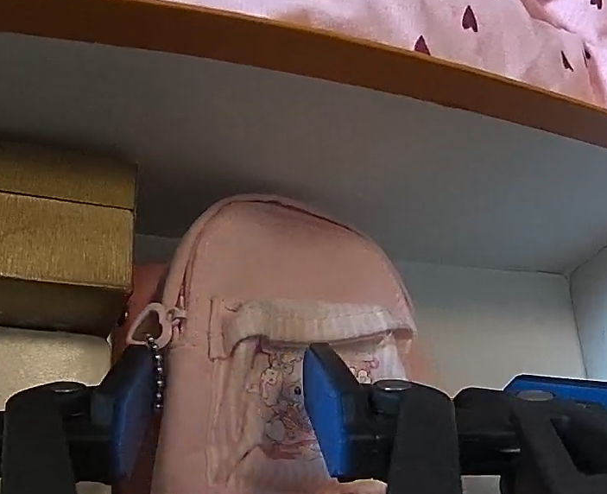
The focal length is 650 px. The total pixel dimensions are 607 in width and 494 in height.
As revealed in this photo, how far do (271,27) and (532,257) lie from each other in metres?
0.196

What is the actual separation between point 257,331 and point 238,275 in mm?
25

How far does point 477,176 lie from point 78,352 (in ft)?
0.486

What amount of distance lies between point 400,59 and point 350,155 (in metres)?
0.044

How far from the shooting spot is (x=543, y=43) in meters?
0.342

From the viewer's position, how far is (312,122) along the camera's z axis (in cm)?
19.0

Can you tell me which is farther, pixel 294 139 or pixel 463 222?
pixel 463 222

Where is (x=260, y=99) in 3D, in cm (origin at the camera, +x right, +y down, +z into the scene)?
(-1.2, -4.1, 17.8)

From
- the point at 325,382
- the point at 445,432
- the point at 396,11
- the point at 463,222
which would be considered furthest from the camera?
the point at 396,11

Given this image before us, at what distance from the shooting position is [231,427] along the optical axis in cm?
14.8

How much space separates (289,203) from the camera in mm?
214

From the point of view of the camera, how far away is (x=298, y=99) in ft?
0.592

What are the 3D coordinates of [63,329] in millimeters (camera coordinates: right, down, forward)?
(-70, 25, 181)

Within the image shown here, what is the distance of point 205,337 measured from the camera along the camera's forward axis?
0.162 metres

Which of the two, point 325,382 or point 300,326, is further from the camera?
point 300,326

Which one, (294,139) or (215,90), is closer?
(215,90)

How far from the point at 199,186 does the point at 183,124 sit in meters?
0.031

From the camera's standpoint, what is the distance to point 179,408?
0.149m

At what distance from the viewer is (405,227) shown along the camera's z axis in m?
0.256

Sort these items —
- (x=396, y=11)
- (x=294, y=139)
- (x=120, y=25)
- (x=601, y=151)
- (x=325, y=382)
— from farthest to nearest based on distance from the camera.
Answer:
(x=396, y=11) > (x=601, y=151) > (x=294, y=139) > (x=120, y=25) > (x=325, y=382)

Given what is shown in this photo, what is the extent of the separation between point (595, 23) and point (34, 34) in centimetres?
40.9

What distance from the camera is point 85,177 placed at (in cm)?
17.7

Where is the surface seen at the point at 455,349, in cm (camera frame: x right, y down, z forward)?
(6.7, 4.5, 27.7)
